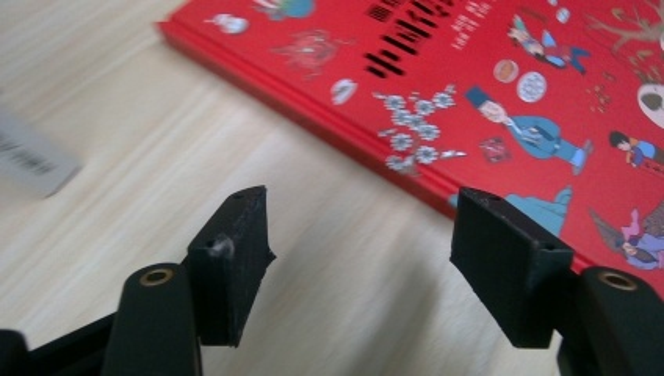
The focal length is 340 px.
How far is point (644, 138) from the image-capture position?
131mm

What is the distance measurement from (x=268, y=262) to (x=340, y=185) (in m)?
0.04

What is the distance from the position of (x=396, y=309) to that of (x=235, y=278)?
2.48 inches

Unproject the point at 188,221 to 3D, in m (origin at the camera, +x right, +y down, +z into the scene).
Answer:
(-0.051, 0.012, 0.121)

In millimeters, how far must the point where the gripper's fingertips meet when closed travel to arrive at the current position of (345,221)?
12

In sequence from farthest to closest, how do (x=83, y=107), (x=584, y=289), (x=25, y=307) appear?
(x=83, y=107) > (x=25, y=307) > (x=584, y=289)

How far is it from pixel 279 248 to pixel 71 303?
6.8cm

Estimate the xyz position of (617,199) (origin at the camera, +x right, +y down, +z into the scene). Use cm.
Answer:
(10.2, 0.4, 12.0)

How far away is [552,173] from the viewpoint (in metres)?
0.12

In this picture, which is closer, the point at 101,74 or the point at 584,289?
the point at 584,289

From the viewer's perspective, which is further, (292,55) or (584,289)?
(292,55)

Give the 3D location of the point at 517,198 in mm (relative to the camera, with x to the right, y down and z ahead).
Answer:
(65, 3, 119)

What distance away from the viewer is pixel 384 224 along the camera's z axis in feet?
0.41

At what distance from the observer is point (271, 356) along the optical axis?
4.12 inches

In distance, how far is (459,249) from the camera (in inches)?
3.68

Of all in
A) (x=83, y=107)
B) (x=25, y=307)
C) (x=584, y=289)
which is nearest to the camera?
(x=584, y=289)

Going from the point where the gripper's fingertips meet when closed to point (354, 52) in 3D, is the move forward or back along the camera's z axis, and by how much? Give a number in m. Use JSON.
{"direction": "forward", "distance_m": 0.029}

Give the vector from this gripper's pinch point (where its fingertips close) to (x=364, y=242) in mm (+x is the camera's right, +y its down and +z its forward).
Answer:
(2, 12, 7)

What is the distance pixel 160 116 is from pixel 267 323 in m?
0.09

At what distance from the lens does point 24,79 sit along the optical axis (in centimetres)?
14.3

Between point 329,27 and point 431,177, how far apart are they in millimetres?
80

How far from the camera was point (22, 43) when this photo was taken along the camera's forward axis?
151 mm

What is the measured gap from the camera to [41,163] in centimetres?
12.3

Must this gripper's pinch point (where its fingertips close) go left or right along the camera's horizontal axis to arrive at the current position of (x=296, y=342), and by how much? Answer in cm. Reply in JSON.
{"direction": "left", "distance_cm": 2.1}

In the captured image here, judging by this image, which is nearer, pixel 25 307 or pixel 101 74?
pixel 25 307

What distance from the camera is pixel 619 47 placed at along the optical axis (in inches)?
5.89

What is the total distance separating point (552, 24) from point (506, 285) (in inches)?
5.49
